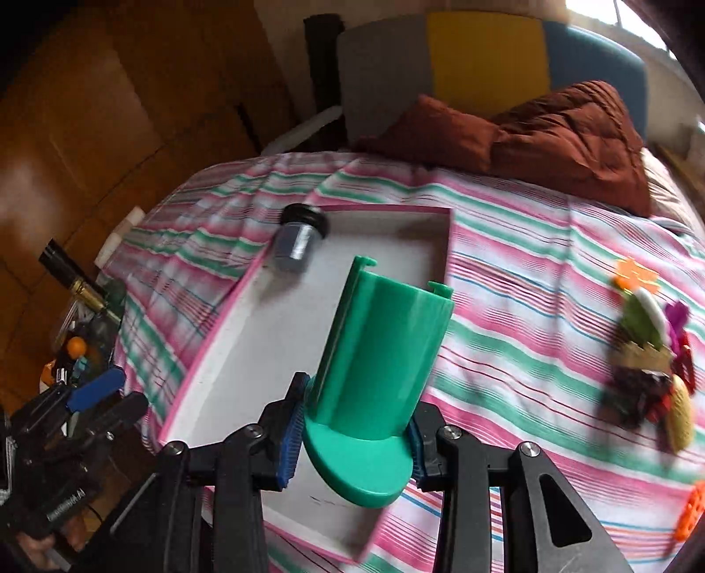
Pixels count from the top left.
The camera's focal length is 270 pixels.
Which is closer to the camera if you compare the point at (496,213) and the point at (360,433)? The point at (360,433).
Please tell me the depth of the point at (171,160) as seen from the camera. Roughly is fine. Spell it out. Seven hundred eighty-five millimetres.
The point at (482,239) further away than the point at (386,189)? No.
